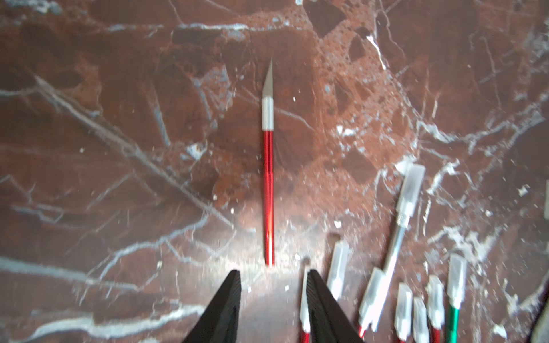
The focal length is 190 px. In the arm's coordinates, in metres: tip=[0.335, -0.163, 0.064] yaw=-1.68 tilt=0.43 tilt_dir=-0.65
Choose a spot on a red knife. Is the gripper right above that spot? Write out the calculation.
Red knife: at (268, 190)
Where the gripper would land: (257, 234)
Error right in the picture ≈ 0.008 m
Error up in the picture ≈ 0.032 m
Picture right, in the arm's axes = (cos(yaw), sin(yaw)) = (cos(-1.68), sin(-1.68)) = (-0.109, -0.994)
Picture up, in the arm's axes = (-sin(yaw), cos(yaw)) = (0.994, -0.109)
Move = error right × picture right + error up × picture up = 0.008 × (-0.109, -0.994) + 0.032 × (0.994, -0.109) = (0.031, -0.011) m
New position = tip + move = (0.335, -0.163) + (0.031, -0.011) = (0.366, -0.174) m
Length of the move = √(0.031² + (-0.011)²) = 0.033 m
Lined up (within 0.02 m)? 0.033 ≥ 0.02, so no
